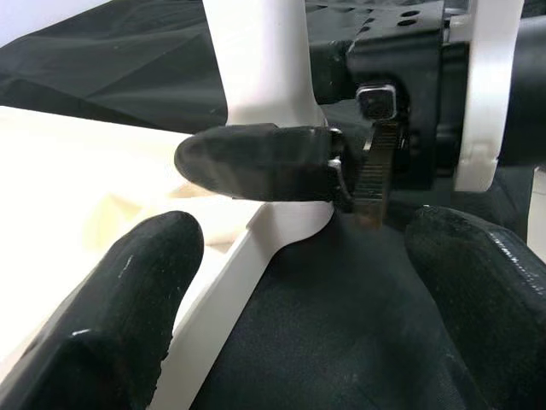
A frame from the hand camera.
Query: Point <264, 43> vs point <18, 24>, which is nearer the lens?
[a] point <264, 43>
[b] point <18, 24>
Result: [a]
Query: Along the viewing direction, how far away is point <433, 137>?
[a] 0.220 m
[b] 0.067 m
[c] 0.100 m
[d] 0.148 m
Result: [c]
Query: Guess how far point <251, 144> is from the lens.
[a] 0.168 m
[b] 0.060 m
[c] 0.100 m
Result: [c]
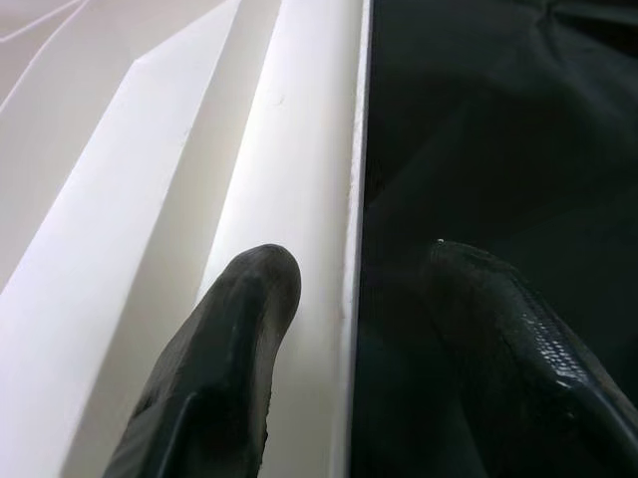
Query: Point <485, 336> vs point <273, 147>, which is nearer the lens?
[a] point <485, 336>
[b] point <273, 147>
Result: [a]
Query: Along the viewing direction, how far away is point <495, 339>?
[a] 0.031 m
[b] 0.066 m
Result: [b]
Query: Guess how far point <441, 279> is from the lens.
[a] 0.089 m
[b] 0.048 m
[c] 0.163 m
[d] 0.300 m
Result: [a]
